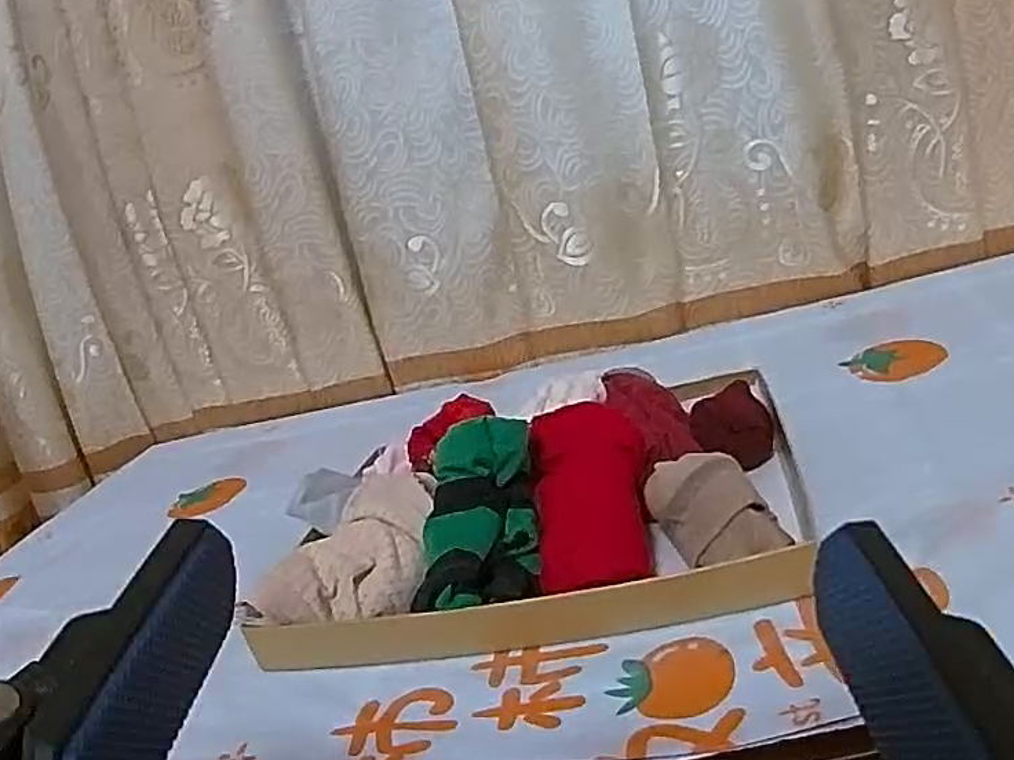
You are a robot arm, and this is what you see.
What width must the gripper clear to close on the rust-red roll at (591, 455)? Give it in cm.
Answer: Around 5.7 cm across.
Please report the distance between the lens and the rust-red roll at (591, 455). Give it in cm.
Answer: Estimated at 47.2 cm.
